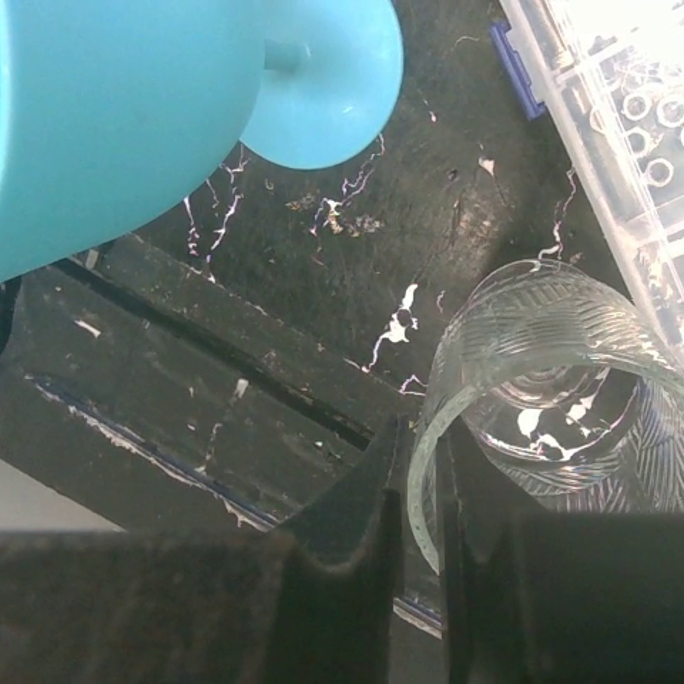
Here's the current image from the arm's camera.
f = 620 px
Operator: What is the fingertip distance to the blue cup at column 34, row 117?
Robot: 0.102 m from the fingertips.
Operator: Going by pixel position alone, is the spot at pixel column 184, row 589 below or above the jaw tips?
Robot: In the image, the spot at pixel column 184, row 589 is below the jaw tips.
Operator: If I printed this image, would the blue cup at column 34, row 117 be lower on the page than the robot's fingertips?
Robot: No.
